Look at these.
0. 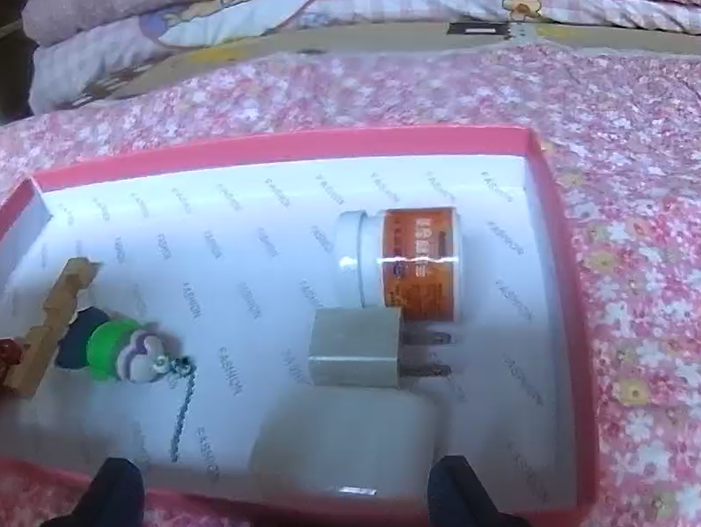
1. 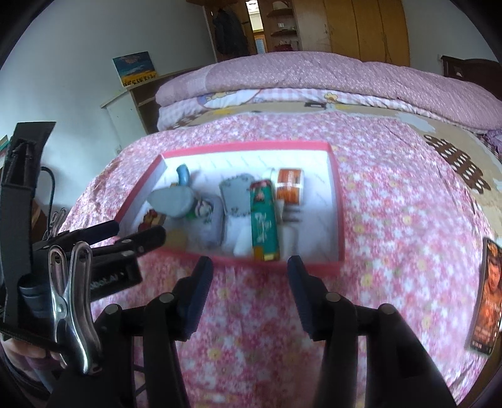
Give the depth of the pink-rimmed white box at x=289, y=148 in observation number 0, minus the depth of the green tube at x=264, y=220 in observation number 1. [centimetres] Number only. 8.7
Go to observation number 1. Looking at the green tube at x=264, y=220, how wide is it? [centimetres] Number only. 2.3
